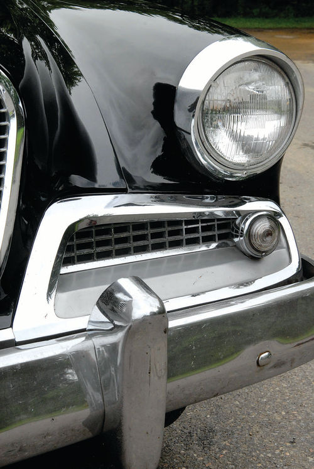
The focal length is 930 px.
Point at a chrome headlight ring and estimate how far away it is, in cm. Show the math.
Position in the image: (201, 88)
Edges: (198, 169), (255, 38)
Span in the image = sqrt((255 - 198)^2 + (169 - 38)^2) = 143 px
True span ≈ 21.8 cm
Depth = focal length * true span / span in the image = 930 * 21.8 / 143 = 141.8 cm
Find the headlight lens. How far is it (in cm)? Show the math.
Position in the image: (247, 115)
Edges: (228, 167), (266, 59)
Span in the image = sqrt((266 - 228)^2 + (167 - 59)^2) = 114 px
True span ≈ 17.9 cm
Depth = focal length * true span / span in the image = 930 * 17.9 / 114 = 146.0 cm
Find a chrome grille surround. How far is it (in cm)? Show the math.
Position in the image: (126, 211)
Edges: (26, 274), (282, 211)
Span in the image = sqrt((282 - 26)^2 + (274 - 211)^2) = 264 px
True span ≈ 38.8 cm
Depth = focal length * true span / span in the image = 930 * 38.8 / 264 = 136.7 cm
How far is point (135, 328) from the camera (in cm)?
124.7
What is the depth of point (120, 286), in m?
1.284
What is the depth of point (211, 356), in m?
1.364
